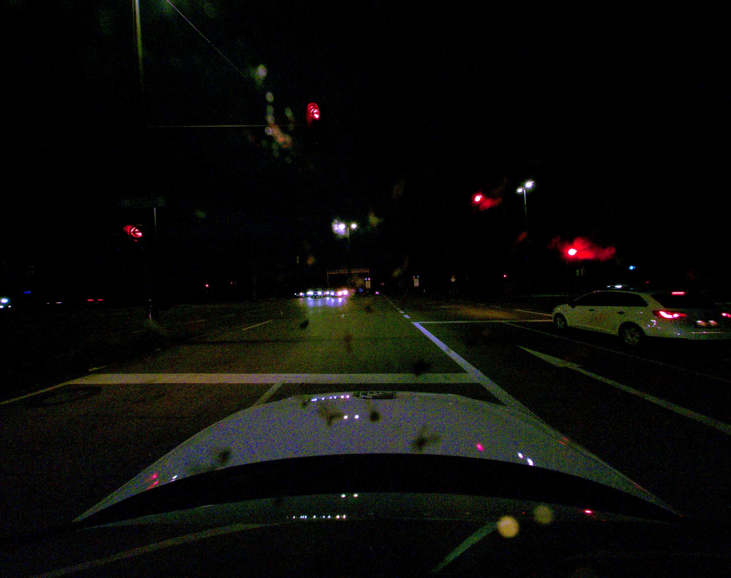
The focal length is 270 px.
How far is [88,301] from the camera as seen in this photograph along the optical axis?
3246 centimetres

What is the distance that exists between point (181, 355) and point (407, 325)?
7.60 m

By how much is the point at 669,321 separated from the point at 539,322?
5443 mm

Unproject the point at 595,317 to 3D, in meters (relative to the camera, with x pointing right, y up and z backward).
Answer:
(6.34, -0.83, -7.71)

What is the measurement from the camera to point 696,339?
5.81 metres

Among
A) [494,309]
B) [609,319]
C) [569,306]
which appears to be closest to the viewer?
[609,319]

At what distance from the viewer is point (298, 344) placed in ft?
25.1

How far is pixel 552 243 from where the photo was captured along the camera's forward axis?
51517mm

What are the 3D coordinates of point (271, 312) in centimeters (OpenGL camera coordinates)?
(-677, -172, -1872)

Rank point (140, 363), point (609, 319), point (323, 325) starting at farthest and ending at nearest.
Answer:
point (323, 325)
point (609, 319)
point (140, 363)

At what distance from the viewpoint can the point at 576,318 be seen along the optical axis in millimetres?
8376

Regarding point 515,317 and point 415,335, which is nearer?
point 415,335

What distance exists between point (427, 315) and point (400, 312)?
7.59 feet

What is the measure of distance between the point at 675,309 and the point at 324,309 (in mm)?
17798

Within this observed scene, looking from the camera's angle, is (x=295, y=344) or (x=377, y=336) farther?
(x=377, y=336)

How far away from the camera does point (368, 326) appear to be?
432 inches

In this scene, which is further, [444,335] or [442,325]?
[442,325]

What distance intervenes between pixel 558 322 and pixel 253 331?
35.4 feet

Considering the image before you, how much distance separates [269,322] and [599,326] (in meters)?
12.4

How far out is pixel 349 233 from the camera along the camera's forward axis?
140 ft

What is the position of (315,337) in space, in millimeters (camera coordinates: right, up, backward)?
(-1745, -1569, -8656)

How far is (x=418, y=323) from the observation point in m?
11.5

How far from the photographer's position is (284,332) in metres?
9.73
